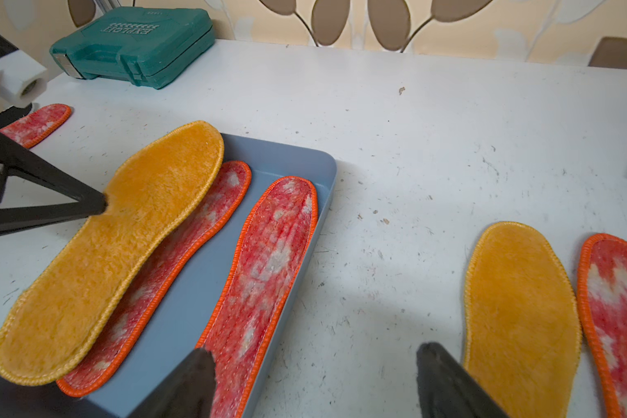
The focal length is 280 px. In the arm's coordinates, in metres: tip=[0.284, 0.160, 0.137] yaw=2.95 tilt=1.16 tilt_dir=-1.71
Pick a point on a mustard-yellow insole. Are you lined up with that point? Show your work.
Mustard-yellow insole: pixel (115, 256)
Where the gripper would land, going straight down: (332, 410)
Offset right in the picture: about -0.191 m
Offset up in the picture: about 0.104 m
Picture right, in the arm's axes = (cos(yaw), sin(yaw)) = (cos(2.95), sin(2.95)) = (-0.982, 0.190)
Picture up, in the arm's axes = (-sin(yaw), cos(yaw)) = (-0.190, -0.982)
Move = offset right * picture right + offset up * picture up = -0.191 * (-0.982, 0.190) + 0.104 * (-0.190, -0.982) = (0.168, -0.138) m
Goal = tip + move = (0.284, 0.160) + (0.168, -0.138) = (0.452, 0.022) m
Length of the move = sqrt(0.168^2 + (-0.138)^2) = 0.217 m
Lined up (within 0.02 m)? 0.217 >= 0.02, so no
